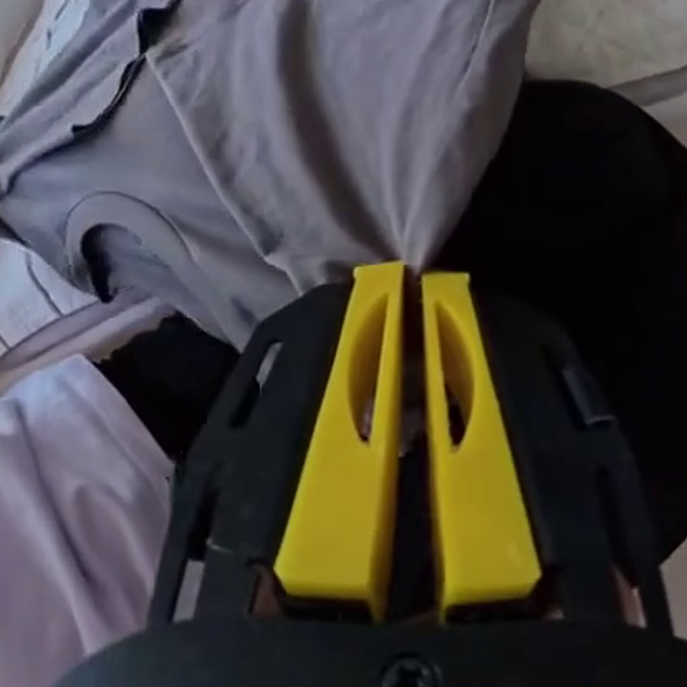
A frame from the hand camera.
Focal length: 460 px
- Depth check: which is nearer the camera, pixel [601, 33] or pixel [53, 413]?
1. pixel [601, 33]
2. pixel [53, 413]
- 1
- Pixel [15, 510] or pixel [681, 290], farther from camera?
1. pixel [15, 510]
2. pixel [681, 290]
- 1
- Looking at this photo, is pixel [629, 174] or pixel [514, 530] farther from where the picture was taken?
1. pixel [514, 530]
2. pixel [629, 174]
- 2
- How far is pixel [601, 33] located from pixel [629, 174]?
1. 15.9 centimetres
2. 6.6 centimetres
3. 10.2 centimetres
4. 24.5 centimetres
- 3
